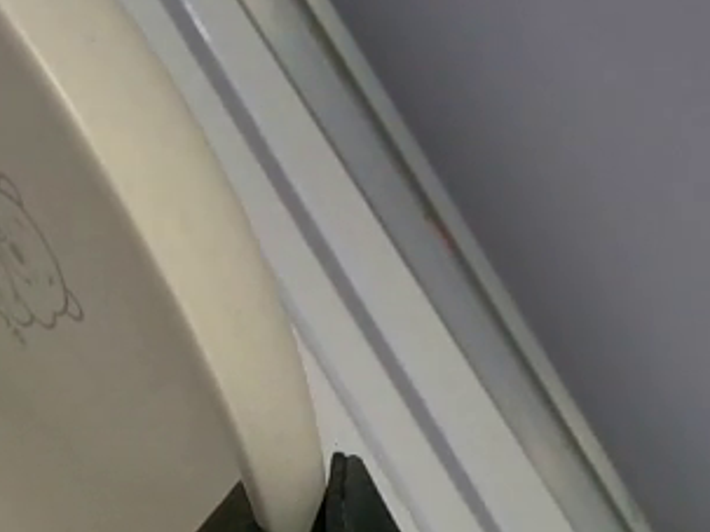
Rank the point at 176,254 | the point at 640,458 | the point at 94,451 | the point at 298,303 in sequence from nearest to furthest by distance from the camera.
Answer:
the point at 176,254, the point at 94,451, the point at 298,303, the point at 640,458

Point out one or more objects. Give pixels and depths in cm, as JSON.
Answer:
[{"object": "white rail", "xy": [406, 235], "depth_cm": 42.2}]

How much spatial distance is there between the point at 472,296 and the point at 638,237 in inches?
3.19

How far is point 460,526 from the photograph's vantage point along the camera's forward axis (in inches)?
15.58

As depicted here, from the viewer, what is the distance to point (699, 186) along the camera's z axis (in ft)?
1.178

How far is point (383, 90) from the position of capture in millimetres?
440

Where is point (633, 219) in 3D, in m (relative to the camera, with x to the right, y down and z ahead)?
(0.116, -0.019, 0.390)

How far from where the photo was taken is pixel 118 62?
3.95 inches

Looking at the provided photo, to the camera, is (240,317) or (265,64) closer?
(240,317)

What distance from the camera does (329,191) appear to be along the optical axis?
0.402m

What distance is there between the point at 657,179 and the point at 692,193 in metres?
0.015

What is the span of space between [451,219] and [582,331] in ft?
0.272

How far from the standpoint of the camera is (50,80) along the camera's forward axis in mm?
92

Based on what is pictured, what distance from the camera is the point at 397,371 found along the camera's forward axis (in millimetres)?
399

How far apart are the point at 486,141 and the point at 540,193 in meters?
0.034

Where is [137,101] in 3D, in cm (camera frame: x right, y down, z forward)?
(-2.3, -1.7, 10.0)

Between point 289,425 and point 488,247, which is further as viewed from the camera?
point 488,247

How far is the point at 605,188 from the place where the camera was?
0.394m
